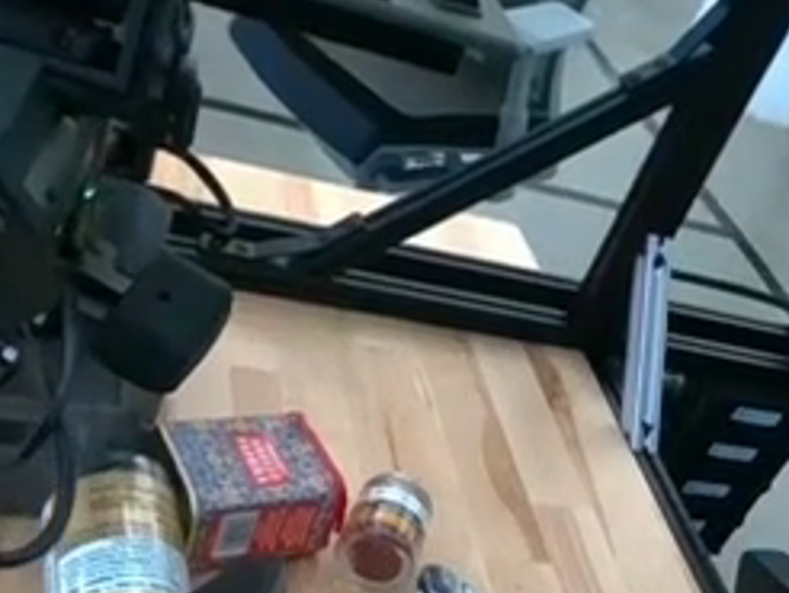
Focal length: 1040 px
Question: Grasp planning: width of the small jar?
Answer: 4.2 centimeters

